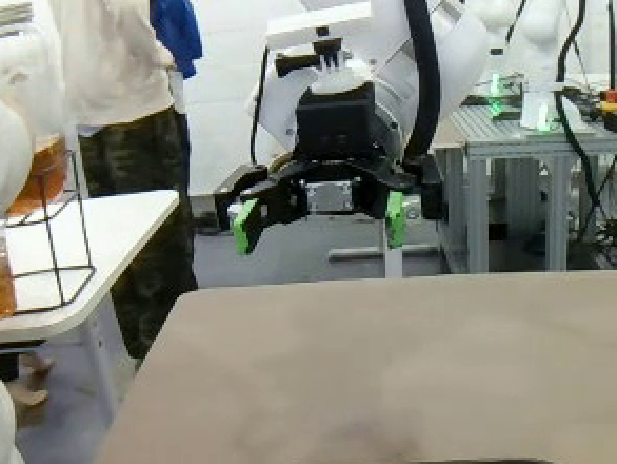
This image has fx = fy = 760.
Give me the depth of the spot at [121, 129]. 2.3 metres
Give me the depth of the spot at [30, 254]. 1.1 metres
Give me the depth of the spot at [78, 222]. 1.2 metres
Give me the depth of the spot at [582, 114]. 2.4 metres
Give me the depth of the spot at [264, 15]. 4.1 metres
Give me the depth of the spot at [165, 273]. 2.4 metres
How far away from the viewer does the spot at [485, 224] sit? 2.4 metres
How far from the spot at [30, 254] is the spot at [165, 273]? 1.2 metres
